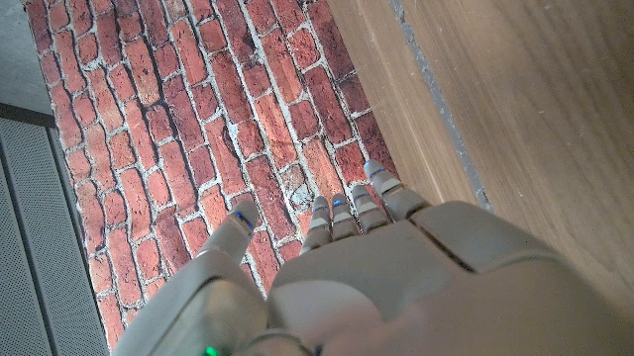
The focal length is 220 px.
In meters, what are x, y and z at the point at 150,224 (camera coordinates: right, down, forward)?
(-0.413, 0.097, 0.562)

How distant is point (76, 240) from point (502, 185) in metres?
1.699

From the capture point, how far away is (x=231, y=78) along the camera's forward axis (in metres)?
0.567

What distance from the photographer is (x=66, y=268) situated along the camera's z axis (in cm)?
109.9

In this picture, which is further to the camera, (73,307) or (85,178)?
(73,307)

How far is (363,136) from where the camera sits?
1.675 feet

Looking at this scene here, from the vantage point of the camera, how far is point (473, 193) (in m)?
0.242

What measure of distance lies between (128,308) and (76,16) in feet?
2.560

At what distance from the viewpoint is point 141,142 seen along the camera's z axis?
0.588 metres

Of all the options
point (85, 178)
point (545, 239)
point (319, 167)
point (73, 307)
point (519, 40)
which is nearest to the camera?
point (519, 40)

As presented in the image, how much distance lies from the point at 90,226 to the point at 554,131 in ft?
2.885

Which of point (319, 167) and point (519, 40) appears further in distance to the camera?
point (319, 167)

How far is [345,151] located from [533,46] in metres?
0.388

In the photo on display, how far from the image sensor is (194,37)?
0.593 metres

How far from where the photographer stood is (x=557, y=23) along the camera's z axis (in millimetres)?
112

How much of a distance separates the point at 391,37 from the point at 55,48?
37.23 inches

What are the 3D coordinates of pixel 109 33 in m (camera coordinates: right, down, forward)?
(-0.576, -0.395, 0.626)

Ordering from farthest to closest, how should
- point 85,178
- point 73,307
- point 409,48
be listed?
point 73,307
point 85,178
point 409,48

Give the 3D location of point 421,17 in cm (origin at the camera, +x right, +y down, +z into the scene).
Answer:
(10.7, -15.0, 21.5)

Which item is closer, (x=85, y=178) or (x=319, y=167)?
(x=319, y=167)

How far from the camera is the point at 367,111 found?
517 mm

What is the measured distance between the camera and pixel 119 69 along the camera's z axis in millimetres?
608

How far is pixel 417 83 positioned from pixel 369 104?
0.252 meters
